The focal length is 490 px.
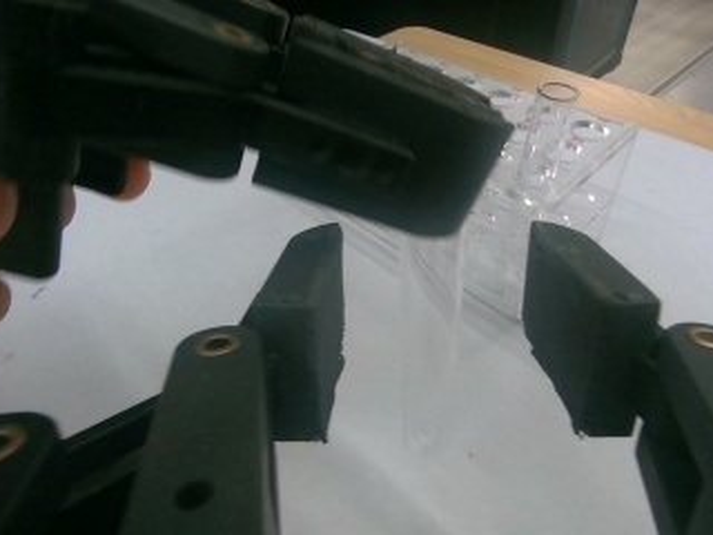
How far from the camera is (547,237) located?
3.38 inches

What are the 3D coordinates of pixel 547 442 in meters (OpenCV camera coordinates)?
(0.076, 0.070, 0.186)

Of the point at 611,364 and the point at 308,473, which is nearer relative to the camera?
the point at 611,364

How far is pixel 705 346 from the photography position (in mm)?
61

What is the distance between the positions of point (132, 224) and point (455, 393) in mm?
218

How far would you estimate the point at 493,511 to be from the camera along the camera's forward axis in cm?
17.1

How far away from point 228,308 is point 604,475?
184 mm

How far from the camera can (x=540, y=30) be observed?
130.0cm

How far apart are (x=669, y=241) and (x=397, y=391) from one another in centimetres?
17.9

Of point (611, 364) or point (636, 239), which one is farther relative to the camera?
point (636, 239)

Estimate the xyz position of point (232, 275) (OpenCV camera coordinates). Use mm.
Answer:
(-66, 4, 267)

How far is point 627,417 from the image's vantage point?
72mm

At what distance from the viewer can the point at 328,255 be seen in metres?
0.093

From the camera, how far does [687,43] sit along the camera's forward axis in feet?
6.780

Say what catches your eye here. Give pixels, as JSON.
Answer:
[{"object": "tube", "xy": [431, 335]}]

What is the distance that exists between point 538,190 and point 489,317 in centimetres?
7.1

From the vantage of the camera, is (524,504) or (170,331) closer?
(524,504)

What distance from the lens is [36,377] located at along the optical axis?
0.231 metres
